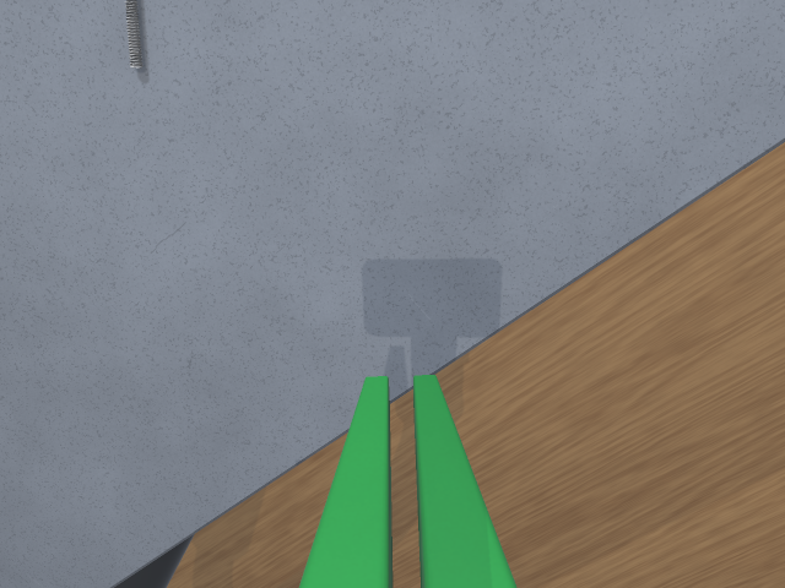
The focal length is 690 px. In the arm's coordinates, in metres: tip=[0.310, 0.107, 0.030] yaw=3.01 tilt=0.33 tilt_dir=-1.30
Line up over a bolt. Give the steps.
Bolt: at (134, 34)
Going straight down, the gripper lands at: (433, 237)
Error right in the image: about -0.091 m
Error up in the image: about 0.066 m
Image right, in the arm's axes = (cos(yaw), sin(yaw)) = (cos(3.01), sin(3.01)) = (-0.991, 0.131)
Image up, in the arm's axes = (-sin(yaw), cos(yaw)) = (-0.131, -0.991)
Move = error right * image right + error up * image up = -0.091 * (-0.991, 0.131) + 0.066 * (-0.131, -0.991) = (0.082, -0.077) m
New position = tip + move = (0.310, 0.107) + (0.082, -0.077) = (0.392, 0.030) m
Distance to move = sqrt(0.082^2 + (-0.077)^2) = 0.112 m
Lined up before moving (within 0.02 m)? 0.112 >= 0.02, so no
